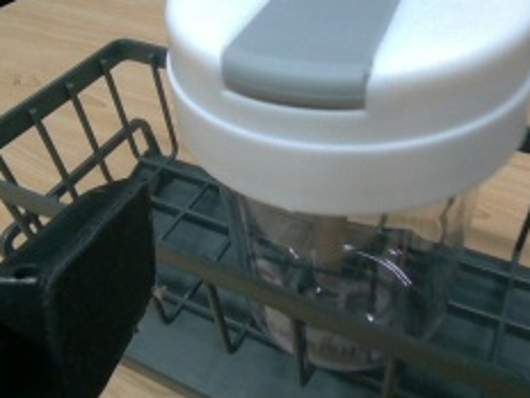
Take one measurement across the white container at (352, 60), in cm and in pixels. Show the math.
Physical span: about 7.0 cm
Edge pixels: (170, 32), (504, 163)
Span in the image = sqrt((504 - 170)^2 + (163 - 32)^2) = 359 px
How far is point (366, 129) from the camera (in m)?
0.08
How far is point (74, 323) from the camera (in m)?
0.07
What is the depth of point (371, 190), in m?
0.09
